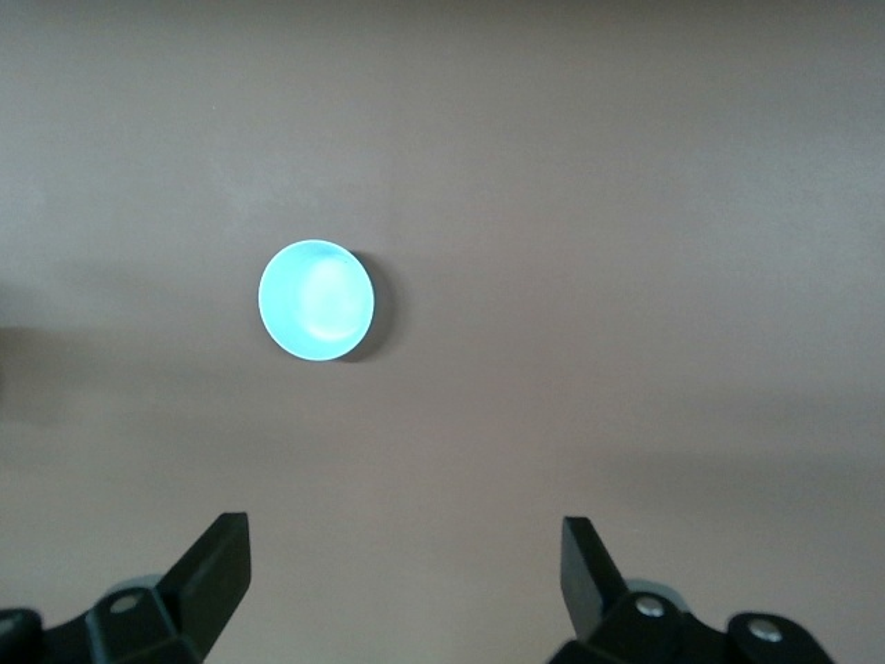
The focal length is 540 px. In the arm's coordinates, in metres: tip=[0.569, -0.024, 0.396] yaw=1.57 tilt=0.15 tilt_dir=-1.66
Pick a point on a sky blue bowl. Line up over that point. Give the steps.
Sky blue bowl: at (314, 289)
Spot straight below the gripper: (488, 352)
Error right in the image ≈ -0.182 m
Error up in the image ≈ 0.067 m
Image right, in the arm's axes = (cos(yaw), sin(yaw)) = (cos(1.57), sin(1.57)) = (0.001, 1.000)
Image up, in the arm's axes = (-sin(yaw), cos(yaw)) = (-1.000, 0.001)
Move = error right × image right + error up × image up = -0.182 × (0.001, 1.000) + 0.067 × (-1.000, 0.001) = (-0.067, -0.182) m
Target = tip + move = (0.569, -0.024) + (-0.067, -0.182) = (0.502, -0.206) m
Distance to move = √((-0.067)² + (-0.182)²) = 0.194 m
Lined up already (within 0.02 m)? 0.194 ≥ 0.02, so no
